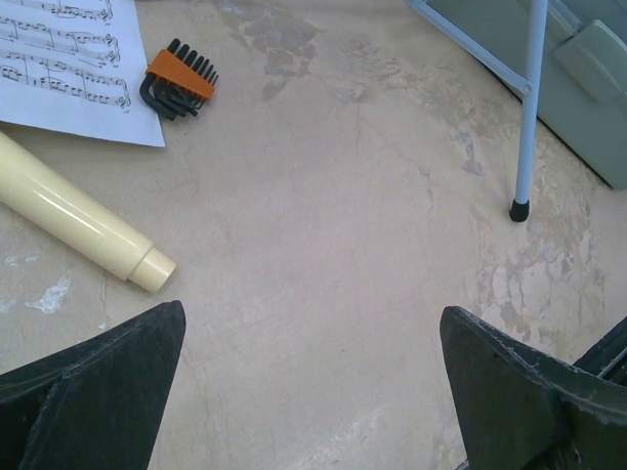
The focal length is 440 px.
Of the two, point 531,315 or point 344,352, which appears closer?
point 344,352

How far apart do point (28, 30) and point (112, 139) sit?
100 millimetres

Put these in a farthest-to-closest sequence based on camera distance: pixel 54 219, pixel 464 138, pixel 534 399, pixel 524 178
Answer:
pixel 464 138
pixel 524 178
pixel 54 219
pixel 534 399

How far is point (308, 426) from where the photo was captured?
32.9 cm

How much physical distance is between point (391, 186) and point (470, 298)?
138 millimetres

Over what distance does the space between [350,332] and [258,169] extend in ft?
0.516

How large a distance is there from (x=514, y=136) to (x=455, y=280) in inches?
9.39

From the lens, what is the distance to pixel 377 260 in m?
0.402

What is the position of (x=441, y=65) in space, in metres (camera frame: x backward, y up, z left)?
(-0.533, 0.207, -0.156)

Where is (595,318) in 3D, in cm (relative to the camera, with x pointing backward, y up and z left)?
(-51.7, -10.2, -34.3)

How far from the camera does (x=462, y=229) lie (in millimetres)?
463

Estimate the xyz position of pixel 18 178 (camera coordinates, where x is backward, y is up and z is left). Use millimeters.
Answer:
(-268, 33, 174)

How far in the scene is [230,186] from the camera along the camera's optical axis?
0.361m

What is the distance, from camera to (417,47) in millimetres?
523

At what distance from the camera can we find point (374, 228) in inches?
16.19

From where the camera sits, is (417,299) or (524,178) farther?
(524,178)

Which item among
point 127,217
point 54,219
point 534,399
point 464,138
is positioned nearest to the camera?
point 534,399

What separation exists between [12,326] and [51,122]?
0.129m

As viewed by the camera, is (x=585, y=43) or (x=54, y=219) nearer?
(x=54, y=219)

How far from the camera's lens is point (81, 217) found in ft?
0.908

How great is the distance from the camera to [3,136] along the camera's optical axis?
27.2 centimetres

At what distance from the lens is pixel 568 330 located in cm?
48.8

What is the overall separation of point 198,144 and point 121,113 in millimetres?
60
